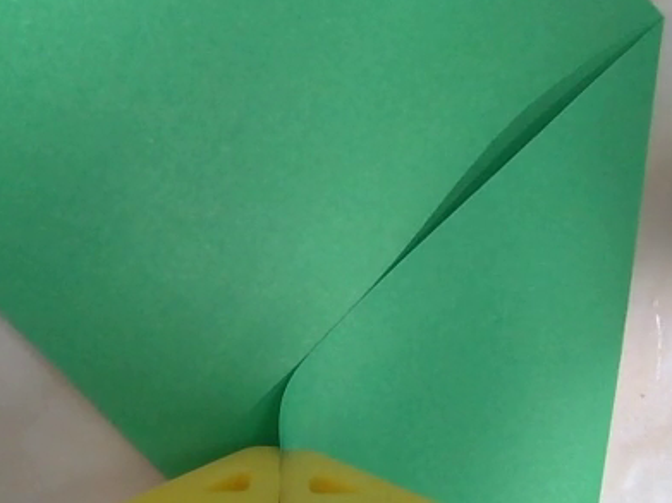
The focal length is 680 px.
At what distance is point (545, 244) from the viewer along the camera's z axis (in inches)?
4.19

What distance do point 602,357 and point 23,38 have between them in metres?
0.098

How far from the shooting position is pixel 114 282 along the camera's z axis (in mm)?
83

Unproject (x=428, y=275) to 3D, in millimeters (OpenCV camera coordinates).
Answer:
(13, 3, 100)

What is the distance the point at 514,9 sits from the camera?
3.85 inches

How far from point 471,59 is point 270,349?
0.049 m

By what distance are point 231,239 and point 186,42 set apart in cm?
2.6

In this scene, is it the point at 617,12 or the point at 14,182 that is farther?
the point at 617,12

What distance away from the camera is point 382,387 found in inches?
3.94

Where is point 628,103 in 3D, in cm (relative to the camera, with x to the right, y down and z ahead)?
(4.5, -2.3, 10.8)

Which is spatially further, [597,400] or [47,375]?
[597,400]

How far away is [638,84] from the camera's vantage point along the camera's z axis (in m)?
0.108

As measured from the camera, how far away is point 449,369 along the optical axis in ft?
0.340

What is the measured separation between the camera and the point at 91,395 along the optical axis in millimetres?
84

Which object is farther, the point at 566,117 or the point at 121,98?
the point at 566,117

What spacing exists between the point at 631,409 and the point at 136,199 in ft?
0.292

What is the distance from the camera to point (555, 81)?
10.2cm

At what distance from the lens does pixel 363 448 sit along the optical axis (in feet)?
0.330

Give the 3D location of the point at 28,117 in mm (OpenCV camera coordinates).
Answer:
(-36, -16, 76)

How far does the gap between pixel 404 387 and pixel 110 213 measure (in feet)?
0.162

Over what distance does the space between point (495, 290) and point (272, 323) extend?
0.115 ft
